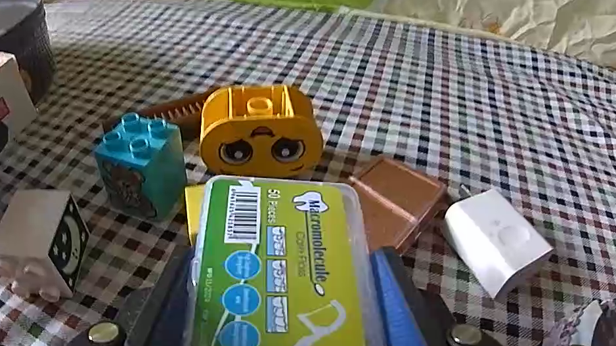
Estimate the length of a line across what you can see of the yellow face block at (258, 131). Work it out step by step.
Actual size ≈ 5.8 cm
Endpoints: (201, 131), (320, 131)
Size in pixels = 320 − 201 = 119 px
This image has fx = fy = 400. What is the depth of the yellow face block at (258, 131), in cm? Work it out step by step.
Distance = focal length × actual size / size in pixels = 400 × 5.8 / 119 = 19.5 cm
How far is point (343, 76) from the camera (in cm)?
31.0
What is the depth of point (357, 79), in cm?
30.9
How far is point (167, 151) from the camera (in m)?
0.18
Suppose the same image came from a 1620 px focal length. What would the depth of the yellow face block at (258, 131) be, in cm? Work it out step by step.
Distance = focal length × actual size / size in pixels = 1620 × 5.8 / 119 = 79.0 cm
